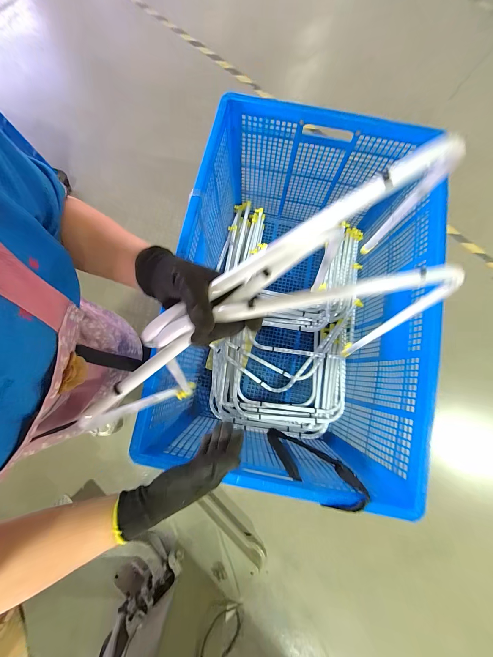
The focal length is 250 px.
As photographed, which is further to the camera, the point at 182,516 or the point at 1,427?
the point at 182,516

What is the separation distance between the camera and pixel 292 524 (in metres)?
1.400

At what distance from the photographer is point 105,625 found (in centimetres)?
113.2

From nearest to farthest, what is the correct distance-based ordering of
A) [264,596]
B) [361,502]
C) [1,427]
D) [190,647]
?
1. [1,427]
2. [361,502]
3. [190,647]
4. [264,596]

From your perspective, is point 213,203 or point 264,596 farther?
point 264,596

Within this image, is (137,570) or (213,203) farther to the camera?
(137,570)

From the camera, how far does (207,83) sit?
176.0 centimetres

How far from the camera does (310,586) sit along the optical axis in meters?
1.180

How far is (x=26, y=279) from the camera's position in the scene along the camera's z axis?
0.212m

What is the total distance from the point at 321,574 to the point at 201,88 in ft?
9.808

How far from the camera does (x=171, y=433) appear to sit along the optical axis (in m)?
0.837

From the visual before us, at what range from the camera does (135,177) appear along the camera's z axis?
5.396 ft

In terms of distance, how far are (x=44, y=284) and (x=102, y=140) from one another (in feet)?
6.783

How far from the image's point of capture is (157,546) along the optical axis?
1034mm

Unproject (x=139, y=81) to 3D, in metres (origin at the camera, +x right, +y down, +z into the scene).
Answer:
(-0.756, -1.748, 1.795)

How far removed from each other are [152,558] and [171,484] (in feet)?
3.399

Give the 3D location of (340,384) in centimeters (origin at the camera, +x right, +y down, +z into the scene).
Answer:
(40.4, 23.9, 108.3)

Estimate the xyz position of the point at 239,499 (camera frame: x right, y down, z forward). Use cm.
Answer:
(-4.3, 99.9, 148.0)

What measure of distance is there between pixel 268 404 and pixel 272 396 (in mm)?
66

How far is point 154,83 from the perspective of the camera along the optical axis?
5.880 feet

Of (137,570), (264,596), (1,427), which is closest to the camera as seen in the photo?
(1,427)

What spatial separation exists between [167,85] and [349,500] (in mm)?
2548

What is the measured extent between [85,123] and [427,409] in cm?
245.6
